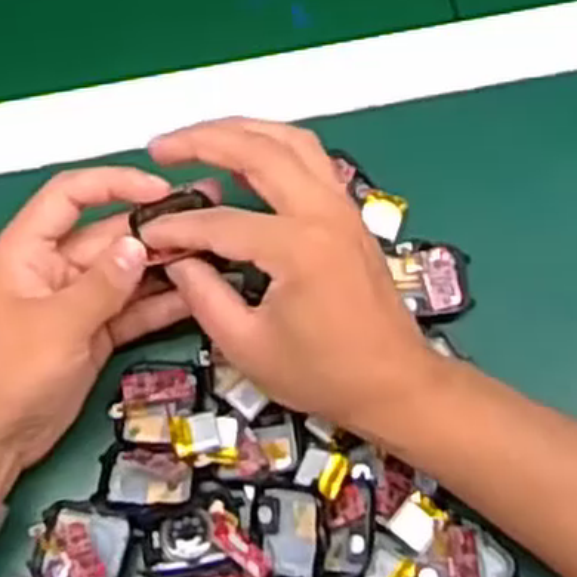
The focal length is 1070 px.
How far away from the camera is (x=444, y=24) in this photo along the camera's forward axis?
57.3cm

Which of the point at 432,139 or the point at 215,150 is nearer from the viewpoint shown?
the point at 215,150

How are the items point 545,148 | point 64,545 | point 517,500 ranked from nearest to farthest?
point 517,500 → point 64,545 → point 545,148

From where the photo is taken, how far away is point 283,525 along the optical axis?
1.524 ft

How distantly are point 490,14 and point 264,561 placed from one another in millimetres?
311

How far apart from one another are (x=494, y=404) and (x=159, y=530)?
0.154 metres

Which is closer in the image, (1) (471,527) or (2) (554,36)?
(1) (471,527)

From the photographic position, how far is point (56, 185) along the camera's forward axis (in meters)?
0.448

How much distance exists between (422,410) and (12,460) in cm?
17.2

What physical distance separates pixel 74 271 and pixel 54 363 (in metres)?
0.051

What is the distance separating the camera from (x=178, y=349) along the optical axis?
502 millimetres

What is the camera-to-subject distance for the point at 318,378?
0.426 m

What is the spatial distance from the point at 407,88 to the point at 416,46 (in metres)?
0.034

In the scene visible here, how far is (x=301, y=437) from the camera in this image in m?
0.482

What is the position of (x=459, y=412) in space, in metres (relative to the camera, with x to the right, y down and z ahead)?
(0.068, 0.049, 0.426)

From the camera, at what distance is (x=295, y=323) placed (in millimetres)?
421

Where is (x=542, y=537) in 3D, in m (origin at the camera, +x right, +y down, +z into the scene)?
(0.099, 0.097, 0.422)

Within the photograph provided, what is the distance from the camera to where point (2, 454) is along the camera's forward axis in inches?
17.43

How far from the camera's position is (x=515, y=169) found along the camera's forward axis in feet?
1.751

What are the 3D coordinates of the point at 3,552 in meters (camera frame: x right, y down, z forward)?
(-0.123, 0.114, 0.463)

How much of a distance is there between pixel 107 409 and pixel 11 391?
60 mm

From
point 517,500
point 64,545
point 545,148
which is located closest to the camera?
point 517,500

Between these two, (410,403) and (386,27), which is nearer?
(410,403)
